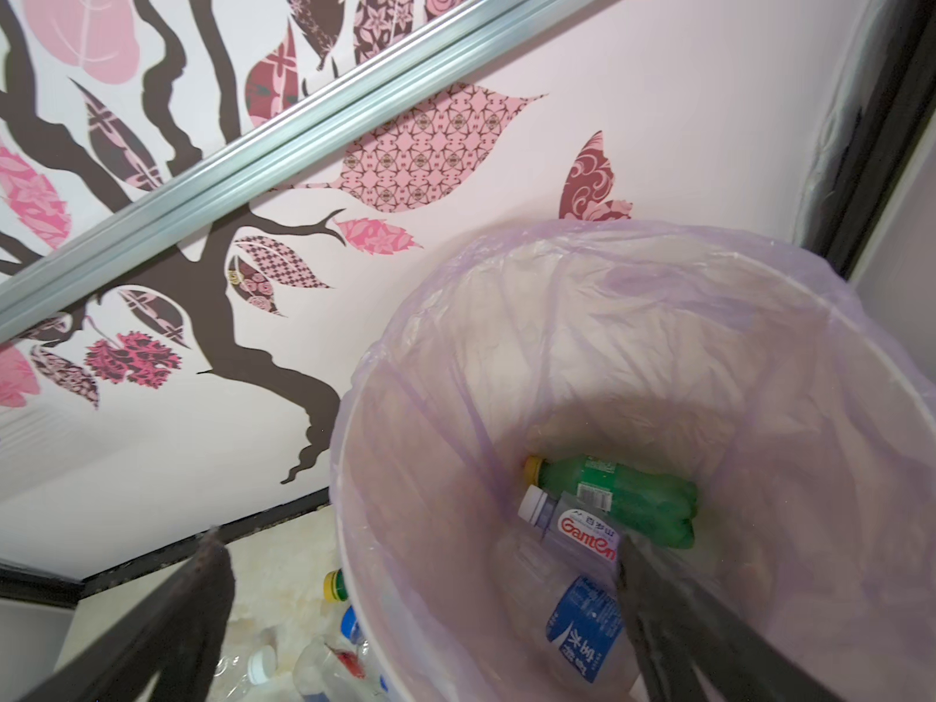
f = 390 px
Ignoring sideways offset, the blue-labelled bottle at (582, 638) is ahead of the fingertips along the gripper's pointing direction by 12.2 cm.
The camera sees the green bottle at (619, 492) at a depth of 37.7 cm.
The TCP must translate sideways to align with the blue-labelled bottle at (582, 638), by 13.6 cm to the right.
The TCP must translate sideways to align with the green bottle at (619, 492), by 19.2 cm to the right.
To be aimed dead at the blue-labelled bottle at (582, 638), I should move in my camera view down.
